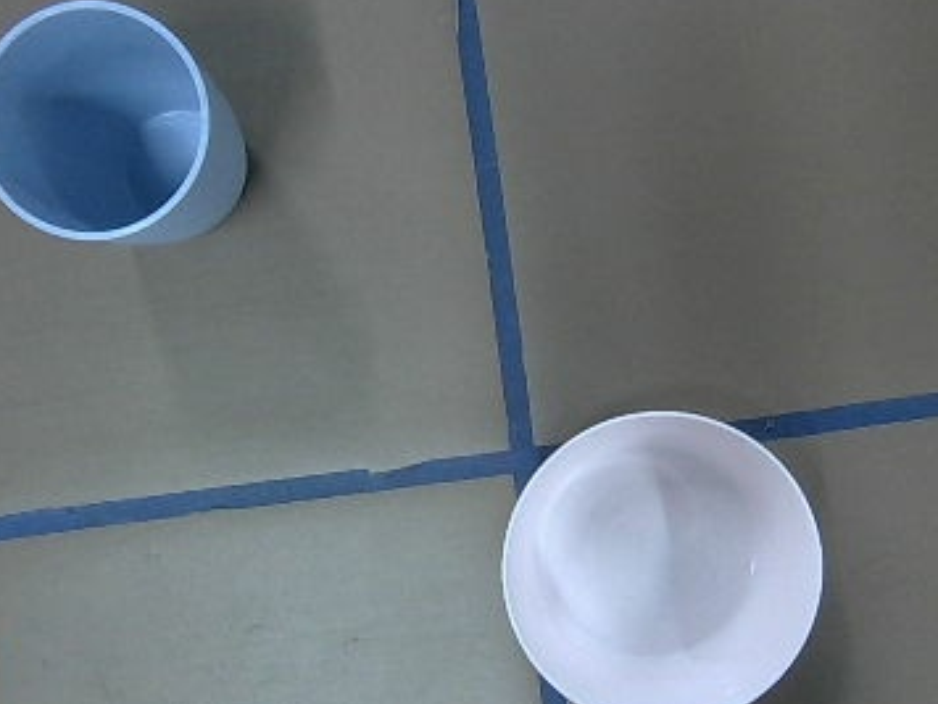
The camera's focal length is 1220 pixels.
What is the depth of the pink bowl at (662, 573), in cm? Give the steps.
Actual size ≈ 12.3 cm
Opposite edges: (501, 572), (823, 572)
Size in the image = 823 - 501 = 322 px
Depth = focal length · actual size / size in the image = 1220 · 12.3 / 322 = 46.6 cm
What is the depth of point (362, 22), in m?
0.506
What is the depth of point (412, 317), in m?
0.508
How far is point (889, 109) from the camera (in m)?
0.500
